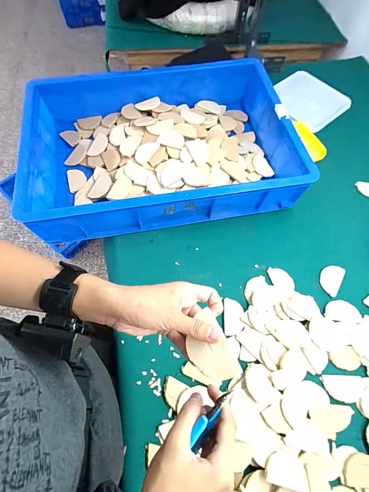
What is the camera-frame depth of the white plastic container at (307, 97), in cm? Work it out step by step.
Opposite edges: (280, 81), (336, 118)
True span parallel to the image plane ≈ 21.2 cm
Span in pixels = √((336 - 280)² + (118 - 81)²) = 67 px
Focal length ≈ 250 px
Distance from the camera = focal length · true span / span in pixels = 250 · 21.2 / 67 = 79.1 cm
